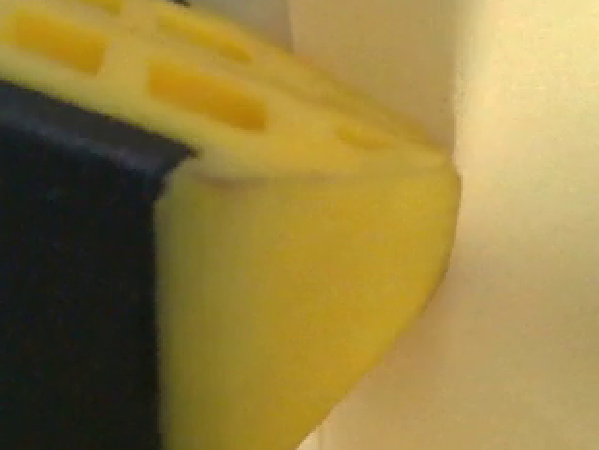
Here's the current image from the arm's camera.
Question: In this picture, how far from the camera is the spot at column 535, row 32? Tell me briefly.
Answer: About 7.4 cm.

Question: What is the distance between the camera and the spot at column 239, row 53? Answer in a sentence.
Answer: The spot at column 239, row 53 sits about 7.8 cm away.

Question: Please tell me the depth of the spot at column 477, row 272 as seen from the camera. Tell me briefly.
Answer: 8.2 cm.

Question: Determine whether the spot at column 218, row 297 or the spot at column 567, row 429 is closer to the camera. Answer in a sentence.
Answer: The spot at column 218, row 297 is the nearer one.

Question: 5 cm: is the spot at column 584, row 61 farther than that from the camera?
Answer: yep

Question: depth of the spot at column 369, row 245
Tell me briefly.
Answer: 6.3 cm or so.

